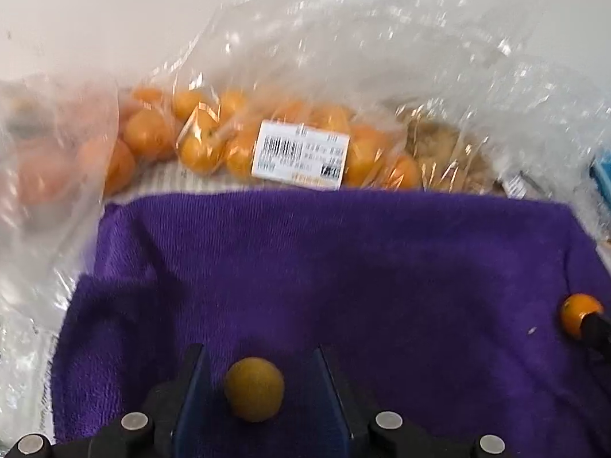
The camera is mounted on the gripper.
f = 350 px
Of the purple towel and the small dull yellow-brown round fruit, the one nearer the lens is the small dull yellow-brown round fruit.
